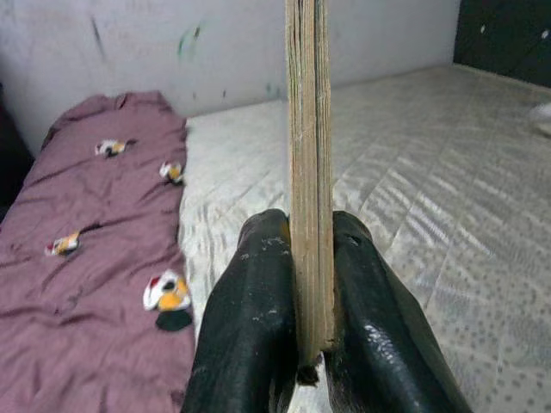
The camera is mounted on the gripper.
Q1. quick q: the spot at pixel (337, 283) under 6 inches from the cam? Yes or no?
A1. yes

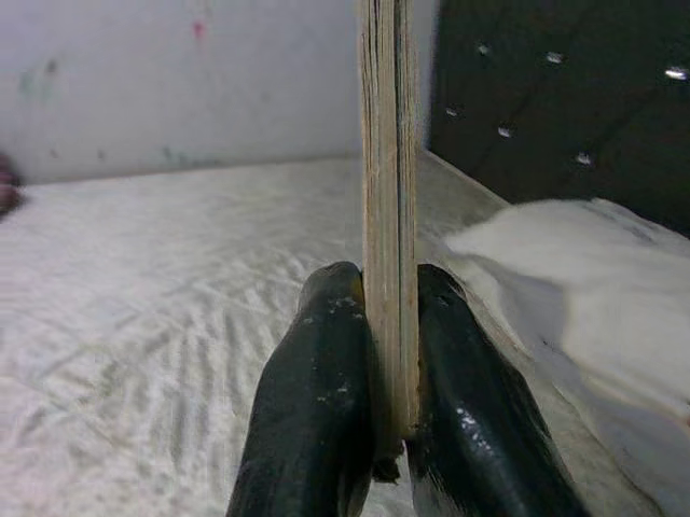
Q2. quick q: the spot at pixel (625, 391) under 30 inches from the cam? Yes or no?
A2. yes

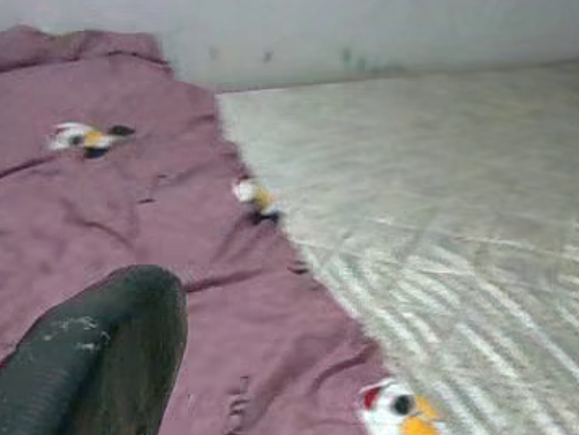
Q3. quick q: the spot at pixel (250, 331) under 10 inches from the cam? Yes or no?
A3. no

